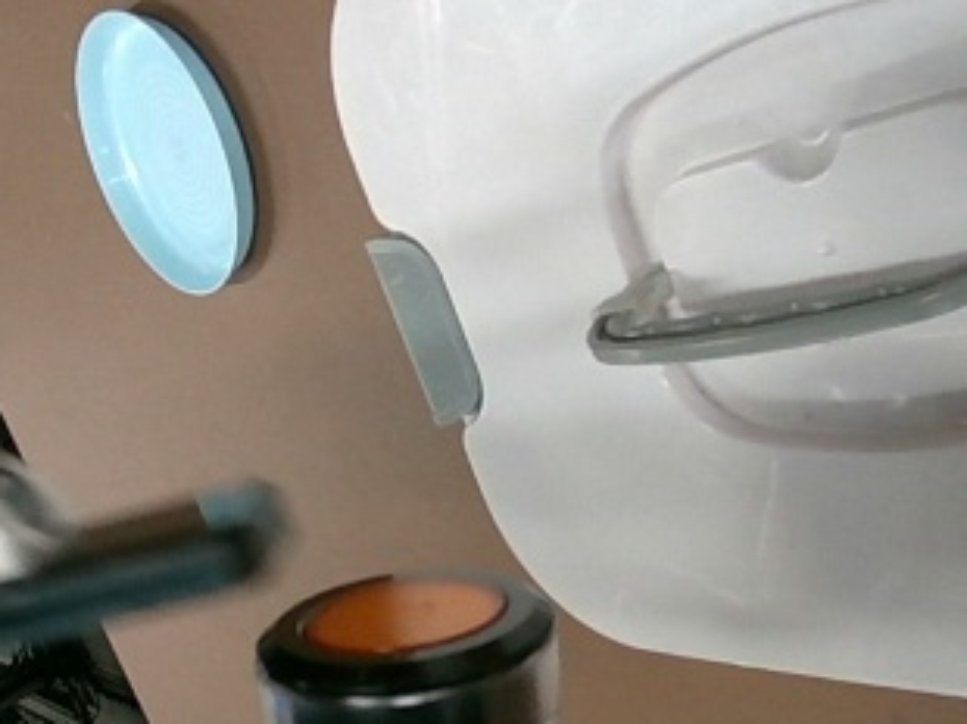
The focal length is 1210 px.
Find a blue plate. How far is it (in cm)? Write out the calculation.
Position in the image: (163, 135)
Endpoints: (121, 13), (213, 289)
Apparent size = √((213 - 121)² + (289 - 13)²) = 291 px
Physical size ≈ 18.2 cm
Distance = focal length · physical size / apparent size = 1210 · 18.2 / 291 = 75.7 cm
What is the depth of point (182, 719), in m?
1.302
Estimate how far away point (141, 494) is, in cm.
109.6
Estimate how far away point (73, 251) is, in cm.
98.8
